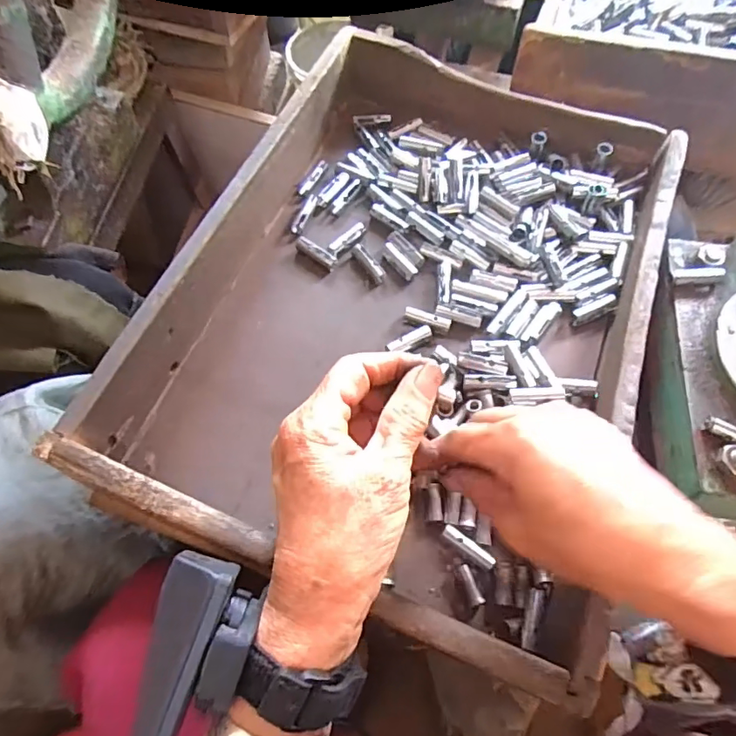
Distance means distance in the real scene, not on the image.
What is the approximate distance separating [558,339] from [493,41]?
46.7 centimetres

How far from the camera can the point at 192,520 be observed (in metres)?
0.274

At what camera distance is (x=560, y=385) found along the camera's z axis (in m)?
0.369

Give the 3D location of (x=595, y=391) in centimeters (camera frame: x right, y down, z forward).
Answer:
(16.2, 1.7, 37.2)

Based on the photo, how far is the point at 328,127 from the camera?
0.501 metres

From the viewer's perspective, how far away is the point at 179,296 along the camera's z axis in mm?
356

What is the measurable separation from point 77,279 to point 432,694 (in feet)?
2.082

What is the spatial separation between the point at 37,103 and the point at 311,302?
0.765 ft

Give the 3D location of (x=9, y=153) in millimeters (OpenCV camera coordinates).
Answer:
(-239, -143, 346)

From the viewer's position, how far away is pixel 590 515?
8.49 inches

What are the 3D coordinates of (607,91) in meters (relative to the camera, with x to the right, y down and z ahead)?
(0.231, -0.267, 0.502)

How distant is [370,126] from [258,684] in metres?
0.471

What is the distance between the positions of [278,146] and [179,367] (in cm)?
19.4

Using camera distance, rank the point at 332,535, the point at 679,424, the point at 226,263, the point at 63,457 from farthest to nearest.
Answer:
the point at 226,263 > the point at 679,424 > the point at 63,457 > the point at 332,535

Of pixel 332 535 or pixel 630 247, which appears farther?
pixel 630 247

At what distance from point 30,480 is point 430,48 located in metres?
0.687

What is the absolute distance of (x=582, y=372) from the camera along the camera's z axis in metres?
0.392

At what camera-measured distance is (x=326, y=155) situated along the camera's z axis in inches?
20.19

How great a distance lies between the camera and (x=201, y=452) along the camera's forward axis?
375mm

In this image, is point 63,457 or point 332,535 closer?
point 332,535

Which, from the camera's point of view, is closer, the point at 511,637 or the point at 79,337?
the point at 511,637

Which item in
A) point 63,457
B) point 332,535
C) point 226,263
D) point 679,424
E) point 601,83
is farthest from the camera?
point 601,83

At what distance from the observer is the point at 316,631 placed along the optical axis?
0.701ft
